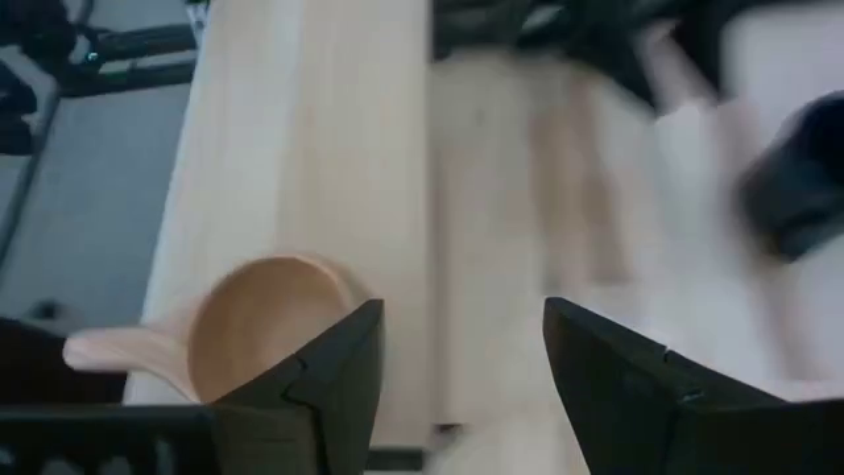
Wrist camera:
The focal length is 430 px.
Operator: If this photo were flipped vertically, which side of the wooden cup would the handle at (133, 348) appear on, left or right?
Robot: left
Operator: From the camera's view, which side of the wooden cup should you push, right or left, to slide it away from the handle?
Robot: left
